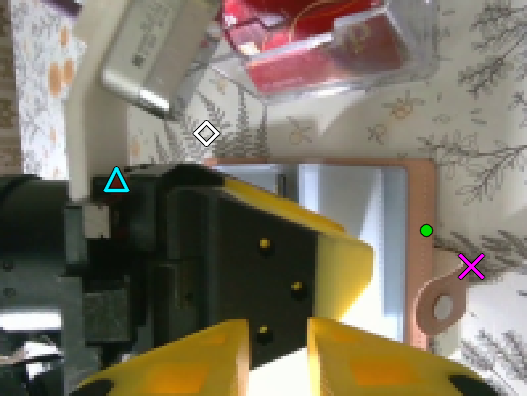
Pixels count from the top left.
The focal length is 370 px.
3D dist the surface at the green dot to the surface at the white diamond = 17 cm
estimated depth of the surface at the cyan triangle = 12 cm
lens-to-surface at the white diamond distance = 27 cm
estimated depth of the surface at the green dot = 17 cm
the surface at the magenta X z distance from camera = 16 cm
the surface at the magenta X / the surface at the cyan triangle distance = 15 cm
